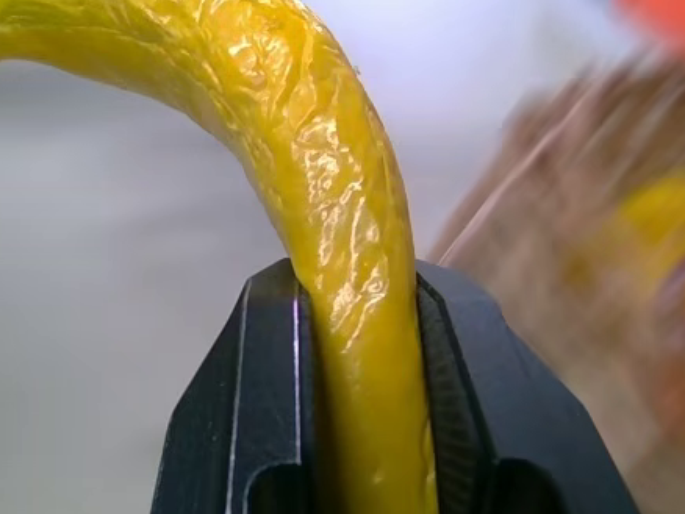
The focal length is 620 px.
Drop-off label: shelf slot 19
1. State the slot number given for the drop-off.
The drop-off is slot 19.
2. I'm trying to tell which is farther from the camera, point 46,41 or point 656,188.
point 656,188
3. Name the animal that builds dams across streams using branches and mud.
The beaver
4. How far is it from point 46,41 over to the point located at 302,144, in inches? Round it.
2 in
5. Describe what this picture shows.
A dark two-jawed gripper holds a shiny, curved yellow object above a pale surface, with a blurry tan shape and patches of yellow and orange-red on the right.
6. Estimate depth: the point located at 302,144. Measure in inches. Round it.
3 in
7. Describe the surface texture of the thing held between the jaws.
It is glossy and wrinkled, with bright highlights along its creases.
